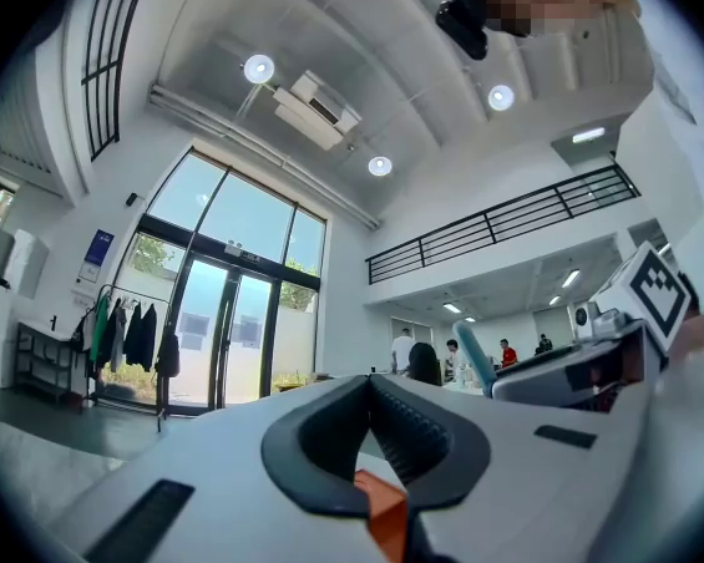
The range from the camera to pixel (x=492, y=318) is 5.9 meters.
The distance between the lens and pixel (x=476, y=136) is 3.4 meters.
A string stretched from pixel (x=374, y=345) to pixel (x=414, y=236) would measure 2.8 meters.
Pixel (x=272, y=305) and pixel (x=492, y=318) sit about 7.3 meters from each other.
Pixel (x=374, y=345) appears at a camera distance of 4.5 meters.
